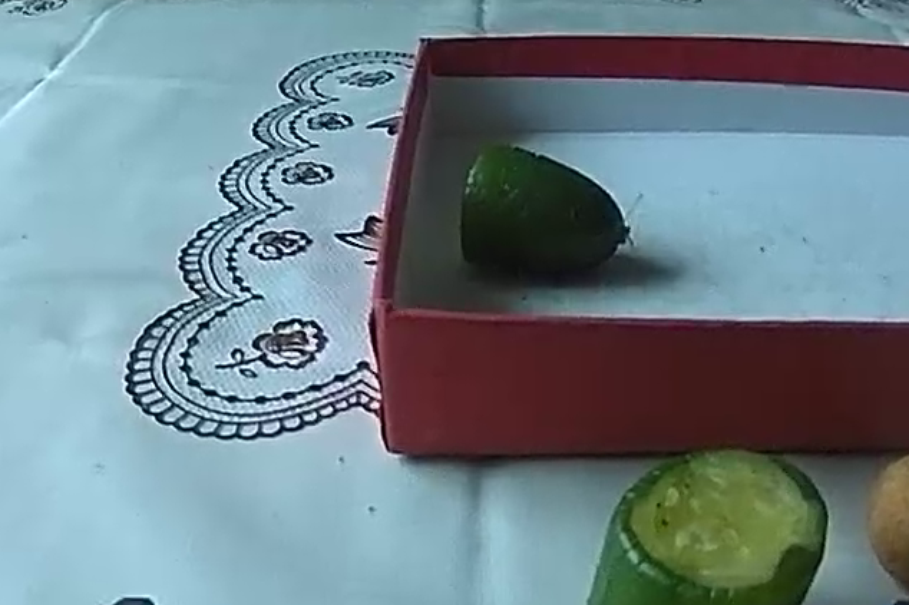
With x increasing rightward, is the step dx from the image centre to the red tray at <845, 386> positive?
yes
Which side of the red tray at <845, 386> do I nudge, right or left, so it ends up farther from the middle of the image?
left
